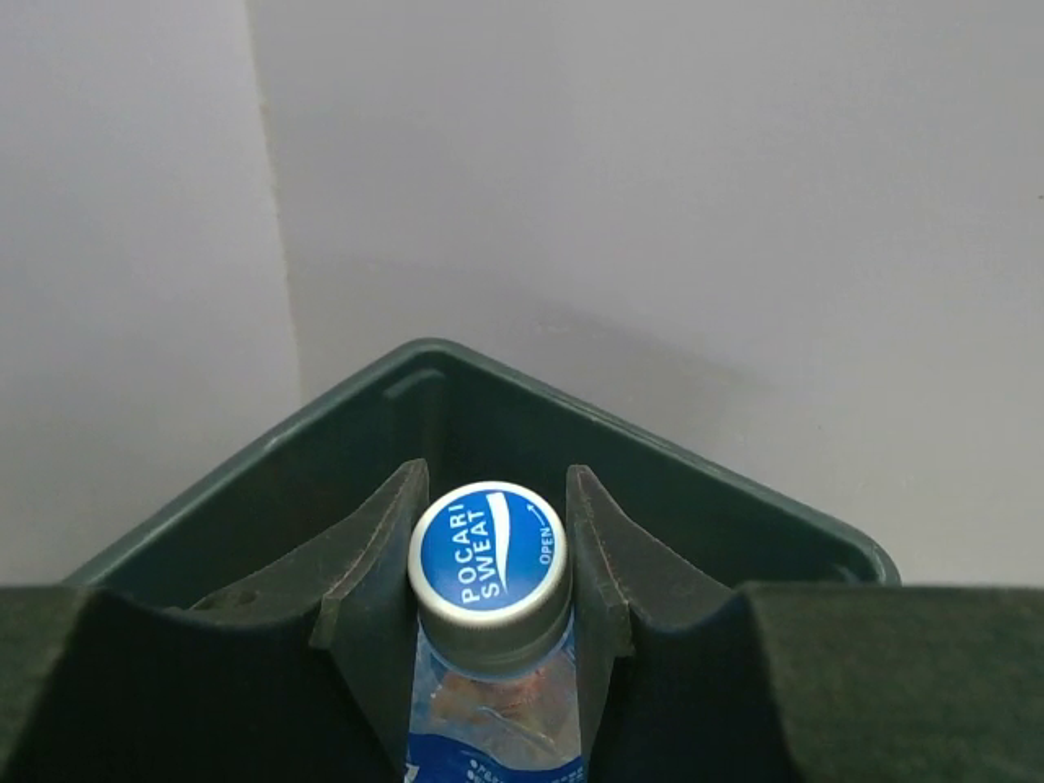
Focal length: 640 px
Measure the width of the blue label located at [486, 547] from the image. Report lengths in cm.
About 2.4 centimeters.
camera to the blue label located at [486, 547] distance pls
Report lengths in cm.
The camera is 11.9 centimeters from the blue label located at [486, 547].
